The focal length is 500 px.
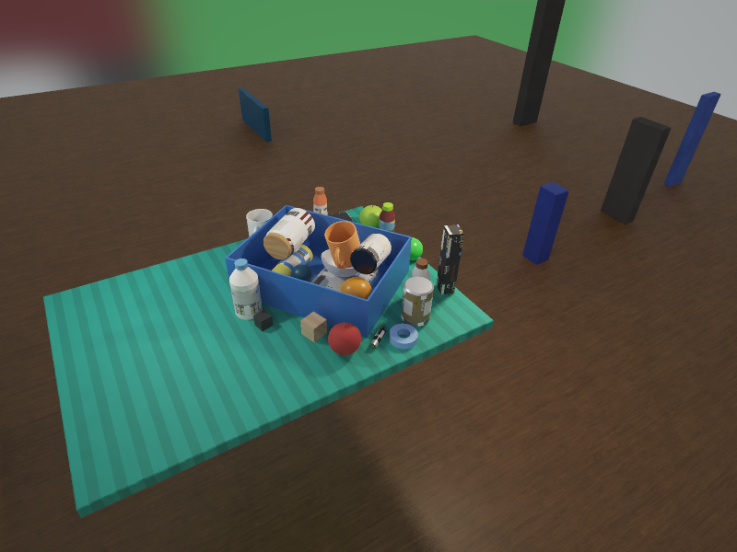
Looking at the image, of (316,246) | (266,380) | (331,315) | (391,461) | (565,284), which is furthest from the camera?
(565,284)

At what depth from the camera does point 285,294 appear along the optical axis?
127.0 cm

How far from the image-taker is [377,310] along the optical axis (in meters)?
1.26

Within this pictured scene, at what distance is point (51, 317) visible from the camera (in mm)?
1269

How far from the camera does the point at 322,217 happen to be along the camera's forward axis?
4.810 ft

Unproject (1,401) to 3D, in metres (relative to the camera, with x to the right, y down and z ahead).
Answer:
(-1.377, 0.472, 1.883)

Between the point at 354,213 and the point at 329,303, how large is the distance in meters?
0.56

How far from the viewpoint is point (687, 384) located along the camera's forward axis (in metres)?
2.03

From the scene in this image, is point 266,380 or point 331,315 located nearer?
point 266,380

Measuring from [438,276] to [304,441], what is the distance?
2.694ft

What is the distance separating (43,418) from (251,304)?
1.15 metres

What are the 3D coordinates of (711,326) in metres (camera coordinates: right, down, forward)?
(1.574, 0.230, 2.304)

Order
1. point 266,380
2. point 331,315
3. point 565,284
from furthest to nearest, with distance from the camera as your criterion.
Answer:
point 565,284 → point 331,315 → point 266,380

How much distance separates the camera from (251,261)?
55.18 inches

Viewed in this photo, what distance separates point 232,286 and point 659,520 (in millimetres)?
1498

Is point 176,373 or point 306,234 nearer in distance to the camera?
point 176,373

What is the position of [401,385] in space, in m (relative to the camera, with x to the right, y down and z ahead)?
(0.129, 0.435, 1.986)

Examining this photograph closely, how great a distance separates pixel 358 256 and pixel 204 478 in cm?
96.8

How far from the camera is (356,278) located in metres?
1.27

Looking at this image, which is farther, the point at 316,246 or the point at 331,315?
the point at 316,246

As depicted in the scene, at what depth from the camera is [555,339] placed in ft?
7.26

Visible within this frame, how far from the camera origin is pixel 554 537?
1534mm

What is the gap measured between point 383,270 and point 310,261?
0.22 m
